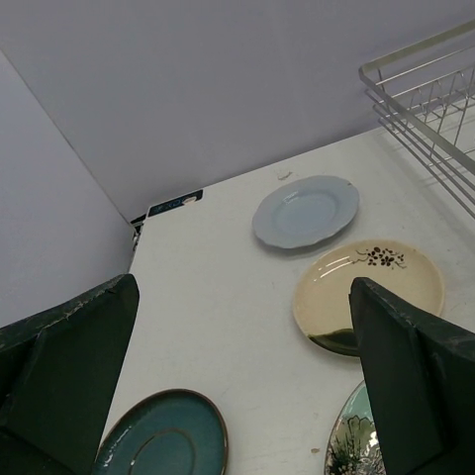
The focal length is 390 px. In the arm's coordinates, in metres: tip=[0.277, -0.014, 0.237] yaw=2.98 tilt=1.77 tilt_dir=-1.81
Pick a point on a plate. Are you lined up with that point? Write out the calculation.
Plate: at (308, 210)
Going straight down, the gripper lands: below the picture
Offset right in the picture: about 0.005 m
Offset up in the picture: about 0.348 m
Picture right, in the arm's axes = (cos(yaw), sin(yaw)) = (cos(2.98), sin(2.98)) = (-0.987, 0.161)
Picture up, in the arm's axes = (-sin(yaw), cos(yaw)) = (-0.161, -0.987)
Move = offset right * picture right + offset up * picture up = 0.005 * (-0.987, 0.161) + 0.348 * (-0.161, -0.987) = (-0.061, -0.343) m
Goal = tip + move = (0.277, -0.014) + (-0.061, -0.343) = (0.216, -0.357) m
Distance to move = sqrt((-0.061)^2 + (-0.343)^2) = 0.348 m
Lined up (within 0.02 m)? 0.348 >= 0.02, so no
